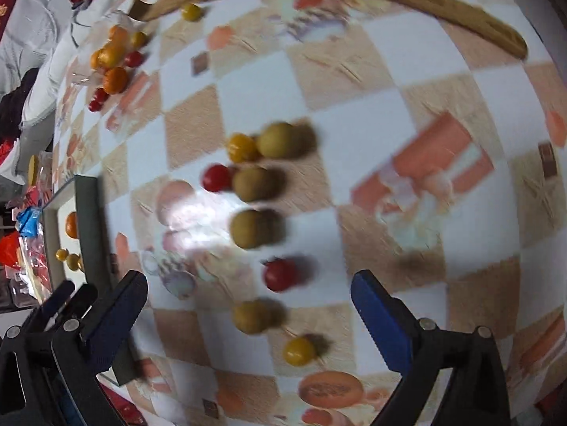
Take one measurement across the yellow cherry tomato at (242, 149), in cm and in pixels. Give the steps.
True size ~ 2.0 cm
Opposite edges: (238, 133), (245, 161)
Apparent size = sqrt((245 - 238)**2 + (161 - 133)**2) = 29 px
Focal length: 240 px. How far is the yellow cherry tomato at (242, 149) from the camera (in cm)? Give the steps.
Distance = focal length * true size / apparent size = 240 * 2.0 / 29 = 16.6 cm
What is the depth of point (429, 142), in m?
0.116
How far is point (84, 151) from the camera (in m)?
0.309
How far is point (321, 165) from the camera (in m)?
0.151
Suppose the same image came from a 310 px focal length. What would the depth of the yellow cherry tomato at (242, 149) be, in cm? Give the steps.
Distance = focal length * true size / apparent size = 310 * 2.0 / 29 = 21.4 cm
